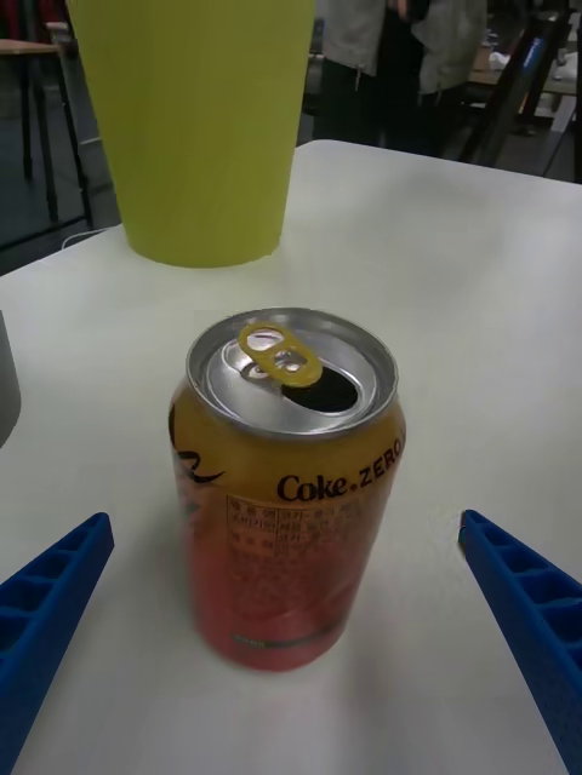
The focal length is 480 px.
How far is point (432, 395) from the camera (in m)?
0.314
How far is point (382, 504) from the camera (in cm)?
13.3
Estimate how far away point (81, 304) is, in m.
0.378
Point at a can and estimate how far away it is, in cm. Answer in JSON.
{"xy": [285, 458], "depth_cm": 10.7}
